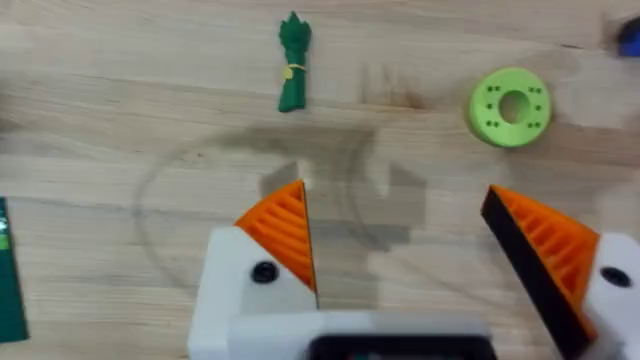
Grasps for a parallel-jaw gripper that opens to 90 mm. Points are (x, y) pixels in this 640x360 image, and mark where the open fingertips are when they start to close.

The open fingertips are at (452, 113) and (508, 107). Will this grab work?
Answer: Yes

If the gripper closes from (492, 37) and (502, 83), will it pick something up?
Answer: No

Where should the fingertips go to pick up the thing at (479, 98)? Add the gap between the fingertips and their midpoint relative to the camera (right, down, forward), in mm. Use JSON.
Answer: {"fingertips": [[495, 63], [504, 109]], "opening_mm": 54, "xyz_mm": [213, -113, 423]}

